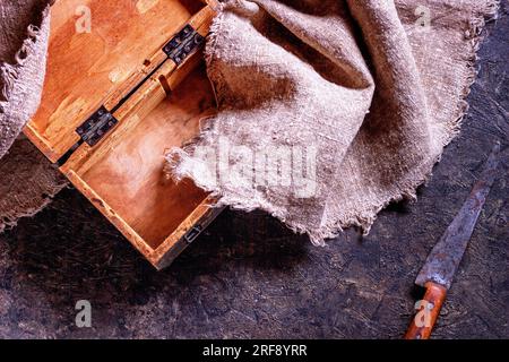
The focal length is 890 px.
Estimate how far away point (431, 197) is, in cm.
109.8
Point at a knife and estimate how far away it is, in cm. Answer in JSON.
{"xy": [449, 253], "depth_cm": 107.3}
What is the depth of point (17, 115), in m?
0.98
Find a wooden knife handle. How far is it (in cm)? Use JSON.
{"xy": [426, 312], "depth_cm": 104.1}
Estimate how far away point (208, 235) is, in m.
1.09
